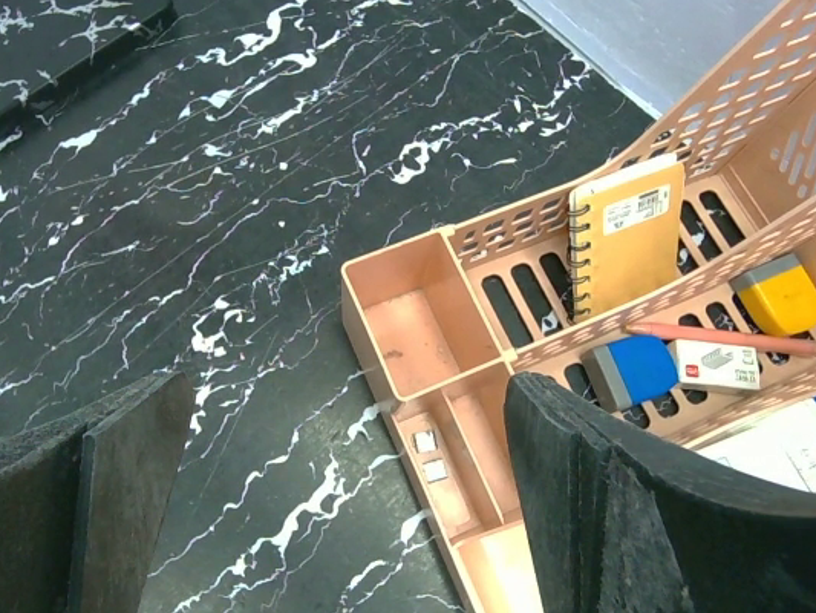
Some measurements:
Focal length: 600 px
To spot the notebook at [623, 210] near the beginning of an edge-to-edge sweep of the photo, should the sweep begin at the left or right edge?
Right

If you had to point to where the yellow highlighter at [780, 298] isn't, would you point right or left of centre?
Left

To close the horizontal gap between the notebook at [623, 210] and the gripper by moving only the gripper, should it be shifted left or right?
Right

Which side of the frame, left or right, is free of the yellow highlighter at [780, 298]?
Left

